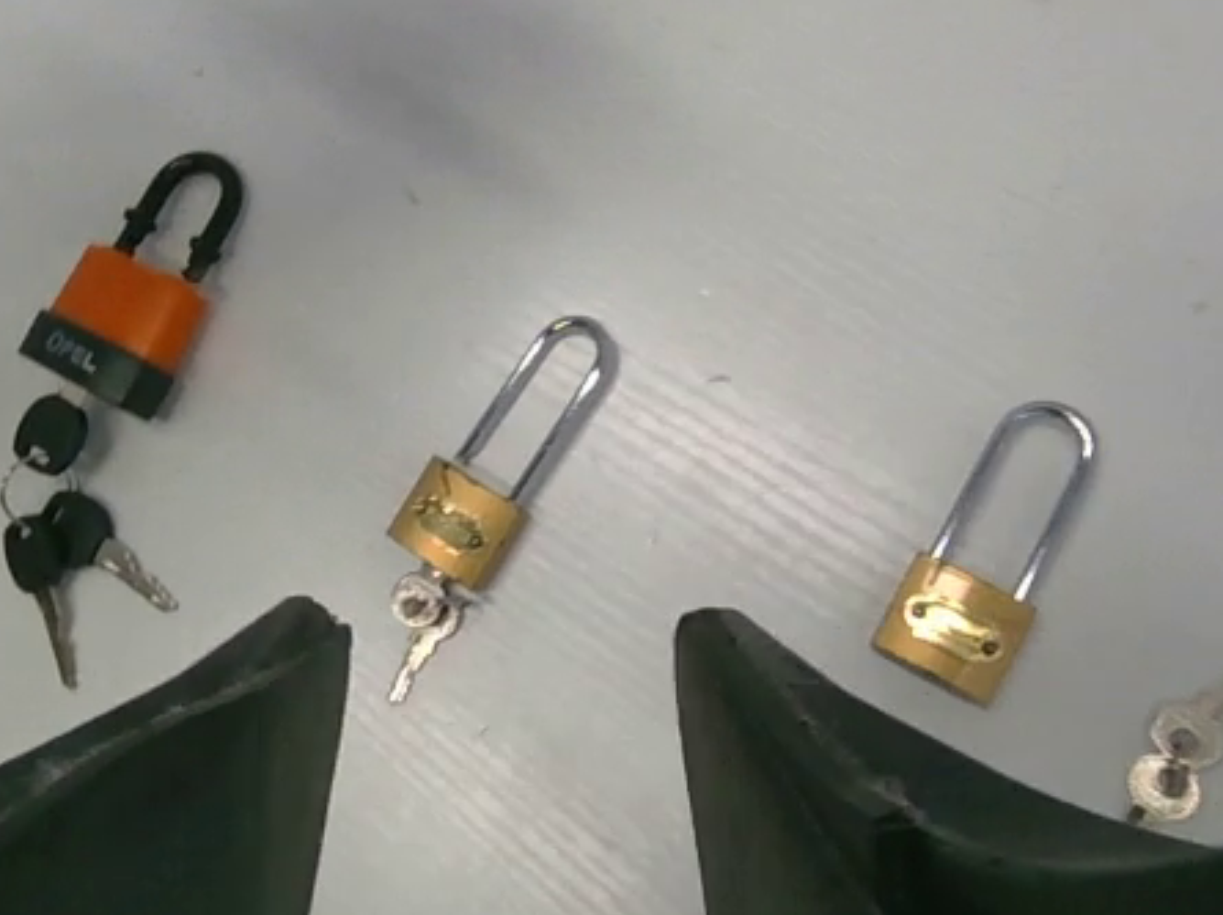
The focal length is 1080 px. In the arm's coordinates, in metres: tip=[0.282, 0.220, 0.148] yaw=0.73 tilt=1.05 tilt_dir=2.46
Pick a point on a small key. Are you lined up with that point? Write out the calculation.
Small key: at (1188, 729)
Where the gripper would land if lowered vertically: (658, 641)
Gap right in the image ~ 0.124 m
Gap up in the image ~ -0.021 m
Image right, in the arm's axes = (cos(yaw), sin(yaw)) = (cos(0.73), sin(0.73)) = (0.745, 0.667)
Image up, in the arm's axes = (-sin(yaw), cos(yaw)) = (-0.667, 0.745)
Move = gap right * image right + gap up * image up = 0.124 * (0.745, 0.667) + (-0.021) * (-0.667, 0.745) = (0.106, 0.067) m
Goal = tip + move = (0.282, 0.220) + (0.106, 0.067) = (0.388, 0.287) m
Length of the move = sqrt(0.106**2 + 0.067**2) = 0.125 m
Lined up (within 0.02 m)? 0.125 >= 0.02, so no
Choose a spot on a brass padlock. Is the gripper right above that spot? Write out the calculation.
Brass padlock: at (952, 625)
Where the gripper would land if lowered vertically: (658, 641)
Gap right in the image ~ 0.072 m
Gap up in the image ~ 0.004 m
Image right, in the arm's axes = (cos(yaw), sin(yaw)) = (cos(0.73), sin(0.73)) = (0.745, 0.667)
Image up, in the arm's axes = (-sin(yaw), cos(yaw)) = (-0.667, 0.745)
Move = gap right * image right + gap up * image up = 0.072 * (0.745, 0.667) + 0.004 * (-0.667, 0.745) = (0.051, 0.051) m
Goal = tip + move = (0.282, 0.220) + (0.051, 0.051) = (0.333, 0.271) m
Length of the move = sqrt(0.051**2 + 0.051**2) = 0.072 m
Lined up (within 0.02 m)? 0.072 >= 0.02, so no
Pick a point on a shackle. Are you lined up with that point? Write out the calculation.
Shackle: at (1042, 410)
Where the gripper would land if lowered vertically: (658, 641)
Gap right in the image ~ 0.097 m
Gap up in the image ~ 0.057 m
Image right, in the arm's axes = (cos(yaw), sin(yaw)) = (cos(0.73), sin(0.73)) = (0.745, 0.667)
Image up, in the arm's axes = (-sin(yaw), cos(yaw)) = (-0.667, 0.745)
Move = gap right * image right + gap up * image up = 0.097 * (0.745, 0.667) + 0.057 * (-0.667, 0.745) = (0.034, 0.107) m
Goal = tip + move = (0.282, 0.220) + (0.034, 0.107) = (0.316, 0.327) m
Length of the move = sqrt(0.034**2 + 0.107**2) = 0.112 m
Lined up (within 0.02 m)? 0.112 >= 0.02, so no
